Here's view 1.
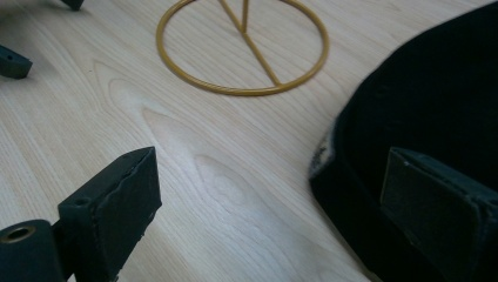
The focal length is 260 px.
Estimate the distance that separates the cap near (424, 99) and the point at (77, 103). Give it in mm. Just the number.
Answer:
219
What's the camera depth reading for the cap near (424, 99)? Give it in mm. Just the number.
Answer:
123
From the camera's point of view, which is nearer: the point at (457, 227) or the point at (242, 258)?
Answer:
point at (457, 227)
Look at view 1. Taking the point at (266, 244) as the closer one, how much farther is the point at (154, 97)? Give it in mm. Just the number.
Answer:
52
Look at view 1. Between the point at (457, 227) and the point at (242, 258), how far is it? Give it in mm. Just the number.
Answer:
100
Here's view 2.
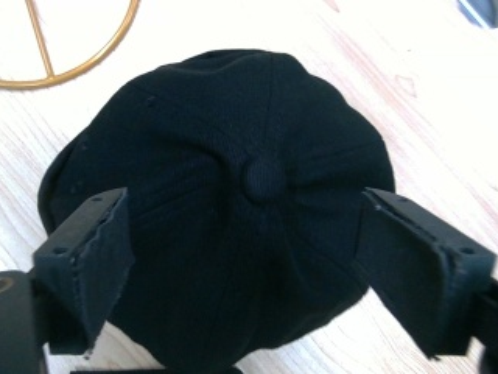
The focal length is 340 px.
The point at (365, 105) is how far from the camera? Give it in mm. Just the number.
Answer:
255
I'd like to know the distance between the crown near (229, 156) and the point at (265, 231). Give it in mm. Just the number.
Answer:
29
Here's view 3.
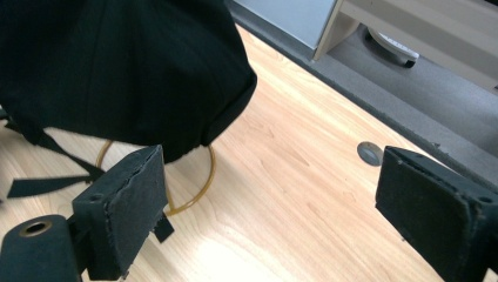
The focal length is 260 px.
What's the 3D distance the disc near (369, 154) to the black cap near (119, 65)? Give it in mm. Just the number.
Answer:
402
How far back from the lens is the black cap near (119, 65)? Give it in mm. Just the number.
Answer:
153
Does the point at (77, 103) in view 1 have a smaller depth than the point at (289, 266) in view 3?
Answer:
Yep.
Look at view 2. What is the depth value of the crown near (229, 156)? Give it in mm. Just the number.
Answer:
119
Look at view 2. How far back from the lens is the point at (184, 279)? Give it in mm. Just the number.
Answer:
137
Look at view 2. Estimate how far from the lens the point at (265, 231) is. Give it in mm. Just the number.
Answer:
121
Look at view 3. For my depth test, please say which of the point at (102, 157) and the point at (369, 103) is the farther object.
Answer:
point at (369, 103)
